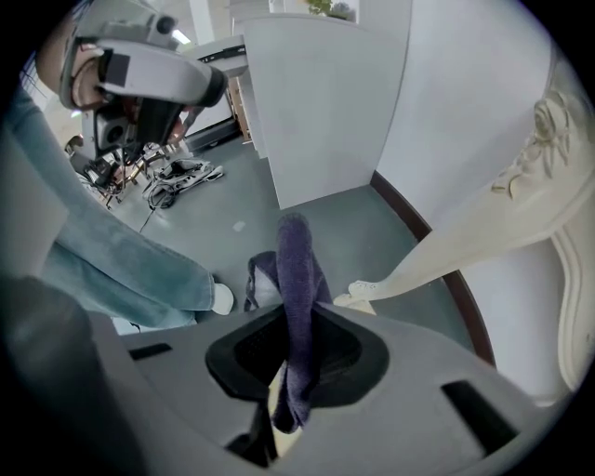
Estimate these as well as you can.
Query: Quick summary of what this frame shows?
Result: A wrist-camera view of a gripper by a cream carved furniture leg, with a person in jeans standing on the left and another robotic device above them.
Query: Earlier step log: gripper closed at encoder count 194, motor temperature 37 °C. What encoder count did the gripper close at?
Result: 194 counts
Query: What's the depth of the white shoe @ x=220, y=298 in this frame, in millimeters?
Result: 489 mm
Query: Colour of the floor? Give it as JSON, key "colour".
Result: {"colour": "grey-green"}
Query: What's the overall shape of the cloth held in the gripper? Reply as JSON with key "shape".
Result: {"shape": "long narrow strip"}
